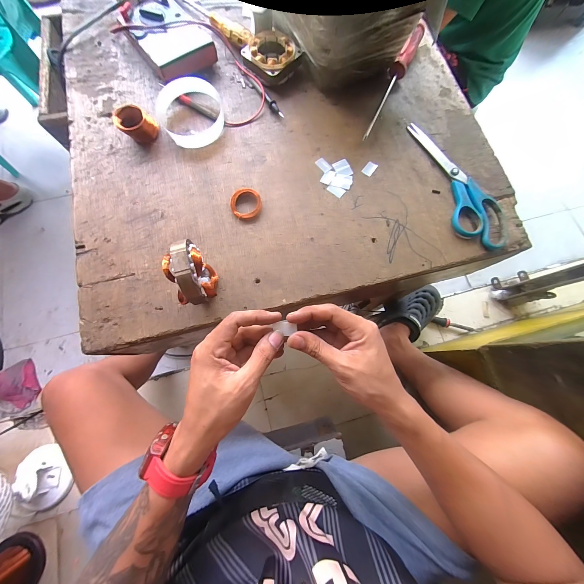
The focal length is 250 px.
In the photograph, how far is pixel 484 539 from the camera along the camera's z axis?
245mm

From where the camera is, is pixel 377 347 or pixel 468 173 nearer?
pixel 377 347

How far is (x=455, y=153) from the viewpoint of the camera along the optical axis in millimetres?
398

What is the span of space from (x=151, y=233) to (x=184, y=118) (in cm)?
20.5

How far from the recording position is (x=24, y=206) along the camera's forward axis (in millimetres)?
1029

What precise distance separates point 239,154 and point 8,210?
1.235 m

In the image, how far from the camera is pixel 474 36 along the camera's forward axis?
2.517ft

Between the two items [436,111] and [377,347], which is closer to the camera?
[377,347]

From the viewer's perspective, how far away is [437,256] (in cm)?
35.3

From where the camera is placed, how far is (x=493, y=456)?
0.332 meters

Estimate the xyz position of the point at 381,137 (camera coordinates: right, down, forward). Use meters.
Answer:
(0.144, -0.248, 0.400)

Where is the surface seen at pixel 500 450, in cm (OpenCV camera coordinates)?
(27.5, 20.9, 32.8)

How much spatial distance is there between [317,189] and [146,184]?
0.252 metres

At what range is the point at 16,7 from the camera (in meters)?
0.728

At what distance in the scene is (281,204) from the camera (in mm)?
366

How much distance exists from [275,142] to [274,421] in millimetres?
714

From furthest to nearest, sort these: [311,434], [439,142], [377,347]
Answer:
[311,434] → [439,142] → [377,347]

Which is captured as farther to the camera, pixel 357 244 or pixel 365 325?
pixel 357 244

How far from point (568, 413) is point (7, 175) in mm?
1899

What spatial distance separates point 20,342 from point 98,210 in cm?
100.6

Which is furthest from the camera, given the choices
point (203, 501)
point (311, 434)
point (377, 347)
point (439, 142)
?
point (311, 434)

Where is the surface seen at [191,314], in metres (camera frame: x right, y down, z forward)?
(-0.131, 0.029, 0.323)

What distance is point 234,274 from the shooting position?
33.8 cm
